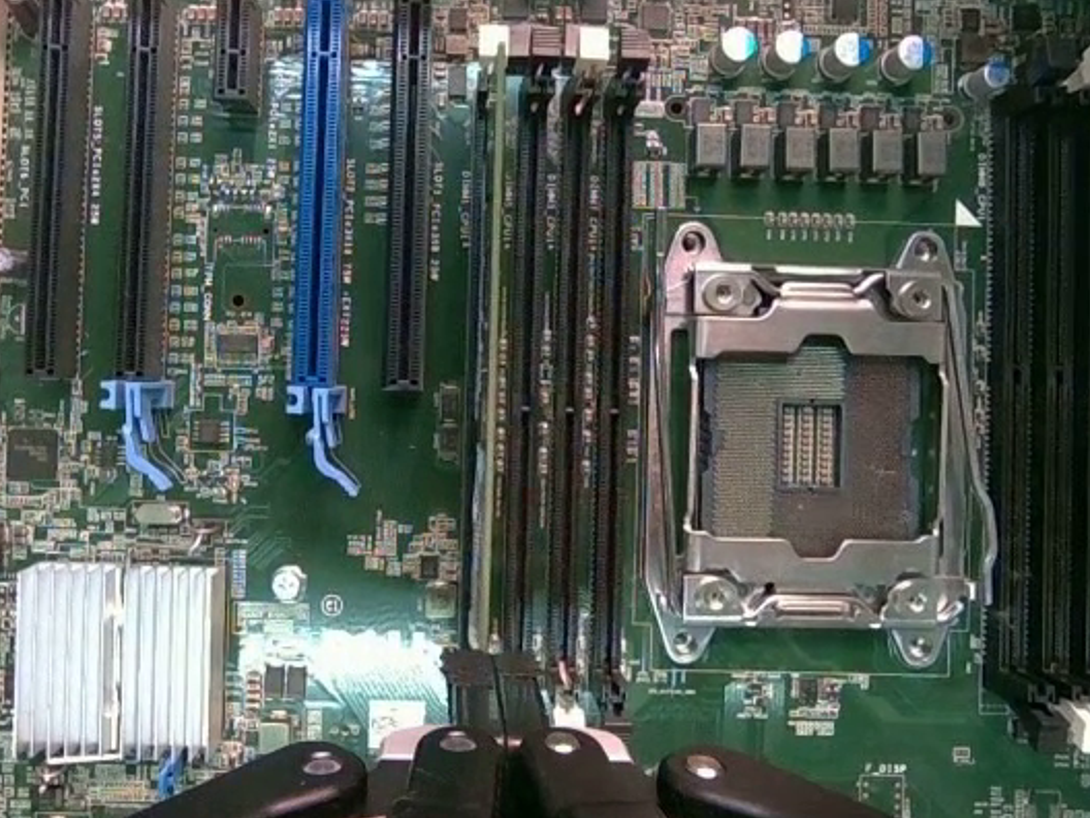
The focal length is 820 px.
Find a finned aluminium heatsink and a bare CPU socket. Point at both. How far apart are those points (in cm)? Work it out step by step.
Finned aluminium heatsink: at (118, 662), depth: about 18.2 cm
Bare CPU socket: at (812, 449), depth: about 19.1 cm
Gap in the image plane: about 16.7 cm
Depth gap = 19.1 - 18.2 = 0.9 cm
Distance = sqrt(gap in the image plane^2 + depth gap^2) = sqrt(16.7^2 + 0.9^2) = 16.7 cm
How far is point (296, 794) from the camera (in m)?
0.092
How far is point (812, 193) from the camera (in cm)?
19.5
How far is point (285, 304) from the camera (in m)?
0.193
